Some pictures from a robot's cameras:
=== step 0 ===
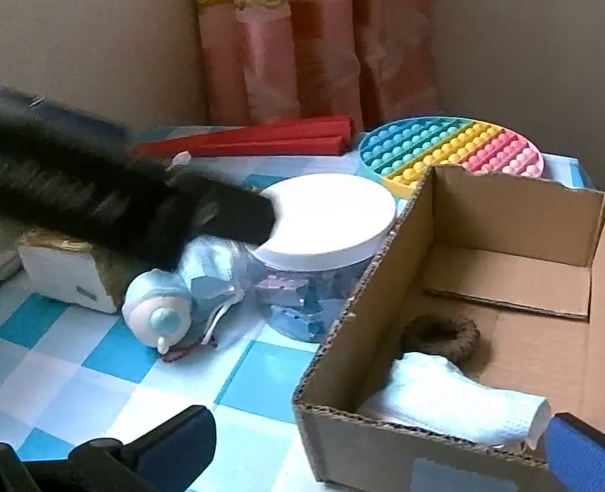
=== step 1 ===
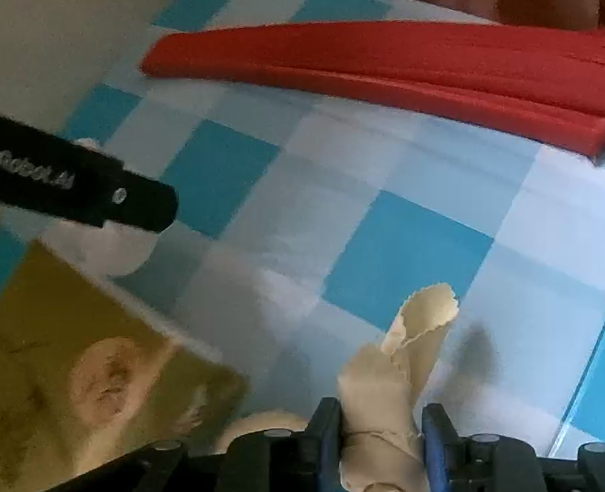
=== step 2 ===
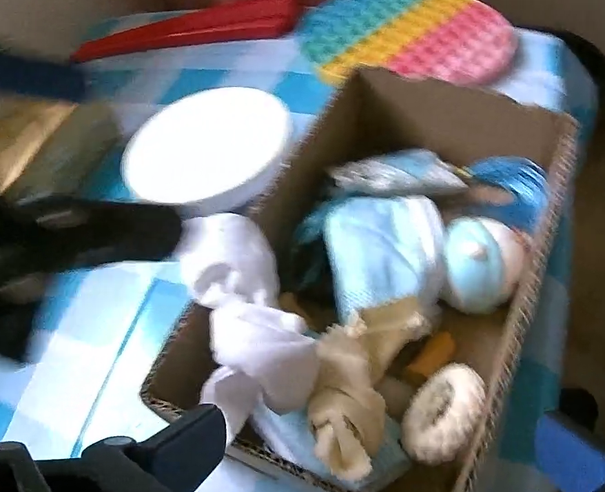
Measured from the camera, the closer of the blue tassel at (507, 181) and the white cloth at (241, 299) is the white cloth.
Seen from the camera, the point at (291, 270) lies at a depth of 265 millimetres.
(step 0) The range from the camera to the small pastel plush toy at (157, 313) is 300 millimetres.
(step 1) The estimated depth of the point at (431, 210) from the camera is 209 millimetres.
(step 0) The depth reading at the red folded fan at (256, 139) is 564 millimetres.
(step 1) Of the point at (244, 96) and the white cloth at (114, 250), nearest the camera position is the white cloth at (114, 250).
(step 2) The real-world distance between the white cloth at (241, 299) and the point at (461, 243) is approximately 104 millimetres.
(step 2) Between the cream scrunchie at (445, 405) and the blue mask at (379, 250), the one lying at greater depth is the blue mask.
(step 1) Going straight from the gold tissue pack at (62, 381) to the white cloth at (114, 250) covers 54 millimetres.
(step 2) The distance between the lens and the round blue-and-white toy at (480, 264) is 224 millimetres.
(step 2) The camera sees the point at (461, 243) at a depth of 230 millimetres.
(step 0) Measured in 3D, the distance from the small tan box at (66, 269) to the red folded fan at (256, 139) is 280 millimetres.
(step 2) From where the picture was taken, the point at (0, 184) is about 314 millimetres away.
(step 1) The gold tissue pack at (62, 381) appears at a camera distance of 153 millimetres.
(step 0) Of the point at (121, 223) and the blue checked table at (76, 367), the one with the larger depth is the blue checked table at (76, 367).
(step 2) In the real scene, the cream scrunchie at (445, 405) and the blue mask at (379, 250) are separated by 75 millimetres, point to point.
